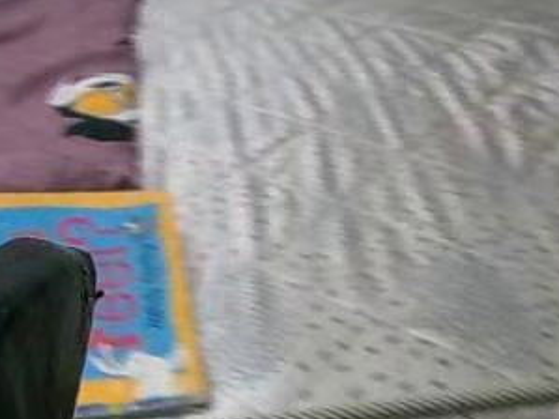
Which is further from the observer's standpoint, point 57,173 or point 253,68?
point 253,68

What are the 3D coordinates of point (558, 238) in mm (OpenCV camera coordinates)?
(196, 21, 537)

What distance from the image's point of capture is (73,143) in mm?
601

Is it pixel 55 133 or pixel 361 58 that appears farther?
pixel 361 58

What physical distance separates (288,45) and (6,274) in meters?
0.792

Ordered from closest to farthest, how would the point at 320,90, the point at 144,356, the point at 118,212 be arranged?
the point at 144,356 → the point at 118,212 → the point at 320,90

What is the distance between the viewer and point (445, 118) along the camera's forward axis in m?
0.697

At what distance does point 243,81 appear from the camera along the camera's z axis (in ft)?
2.494

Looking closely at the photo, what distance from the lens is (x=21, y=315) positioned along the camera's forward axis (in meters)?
0.076

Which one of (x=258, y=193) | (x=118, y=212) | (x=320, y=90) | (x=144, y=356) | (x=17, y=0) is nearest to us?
(x=144, y=356)

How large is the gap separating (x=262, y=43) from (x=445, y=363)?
51.4 centimetres

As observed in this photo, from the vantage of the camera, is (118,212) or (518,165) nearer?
(118,212)

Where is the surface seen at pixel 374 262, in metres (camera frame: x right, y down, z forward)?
(0.064, 0.036, 0.511)

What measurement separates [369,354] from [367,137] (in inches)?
10.53

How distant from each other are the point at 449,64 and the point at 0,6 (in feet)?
1.649

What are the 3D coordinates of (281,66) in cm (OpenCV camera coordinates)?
(0.2, -14.8, 79.5)

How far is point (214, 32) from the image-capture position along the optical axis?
2.891 feet

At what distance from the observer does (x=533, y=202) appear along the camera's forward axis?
0.575 metres

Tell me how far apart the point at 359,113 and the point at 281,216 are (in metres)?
0.191

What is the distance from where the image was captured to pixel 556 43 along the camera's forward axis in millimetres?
875

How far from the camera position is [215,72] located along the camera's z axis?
0.782 m

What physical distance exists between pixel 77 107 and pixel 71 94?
0.025 meters

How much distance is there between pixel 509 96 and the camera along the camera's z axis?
745 millimetres
